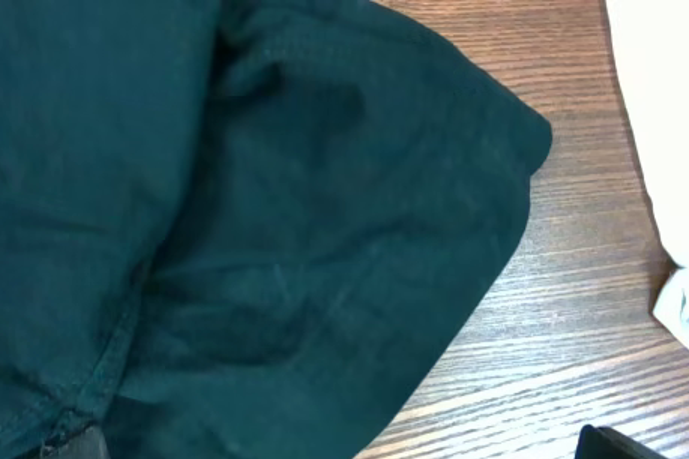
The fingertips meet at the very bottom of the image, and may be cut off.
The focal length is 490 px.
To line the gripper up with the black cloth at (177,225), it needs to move 7.0cm to the left.
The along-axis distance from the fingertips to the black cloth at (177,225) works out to 11.1cm.
